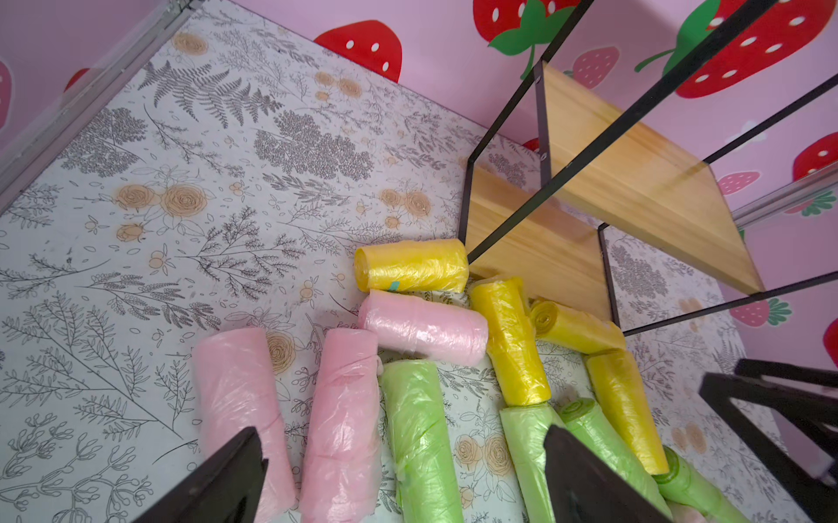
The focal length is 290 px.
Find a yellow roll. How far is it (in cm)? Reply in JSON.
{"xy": [406, 266], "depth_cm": 32.0}
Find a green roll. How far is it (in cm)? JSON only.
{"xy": [417, 429], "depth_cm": 25.6}
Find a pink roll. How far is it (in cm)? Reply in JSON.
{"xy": [231, 358], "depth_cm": 22.6}
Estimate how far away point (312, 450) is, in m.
0.228
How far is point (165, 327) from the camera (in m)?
0.259
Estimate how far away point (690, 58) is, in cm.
16.9
